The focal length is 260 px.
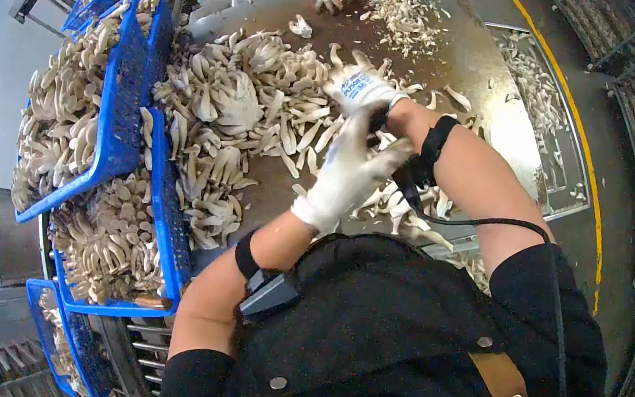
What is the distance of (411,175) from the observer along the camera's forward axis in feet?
0.959

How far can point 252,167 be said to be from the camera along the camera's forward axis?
0.623 metres

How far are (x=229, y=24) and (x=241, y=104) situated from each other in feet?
1.429

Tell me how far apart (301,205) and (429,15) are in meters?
0.762

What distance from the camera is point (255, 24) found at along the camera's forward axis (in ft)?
2.255

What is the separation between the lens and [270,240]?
10.81 inches

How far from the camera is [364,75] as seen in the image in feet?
1.198

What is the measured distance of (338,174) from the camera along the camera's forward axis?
26.8cm

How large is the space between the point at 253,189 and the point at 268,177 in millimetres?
47

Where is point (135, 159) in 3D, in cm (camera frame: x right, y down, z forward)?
(-40.0, -8.8, 46.6)

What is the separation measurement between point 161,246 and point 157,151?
207mm

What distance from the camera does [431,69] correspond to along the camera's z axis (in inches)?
23.32

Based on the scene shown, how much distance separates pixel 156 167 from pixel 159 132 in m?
0.080

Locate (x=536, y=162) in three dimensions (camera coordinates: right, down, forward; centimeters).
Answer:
(62.0, -10.7, 53.9)

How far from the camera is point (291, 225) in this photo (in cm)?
27.4

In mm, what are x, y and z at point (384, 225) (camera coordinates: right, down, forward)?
(149, 59, 566)

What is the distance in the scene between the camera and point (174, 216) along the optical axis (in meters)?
0.566
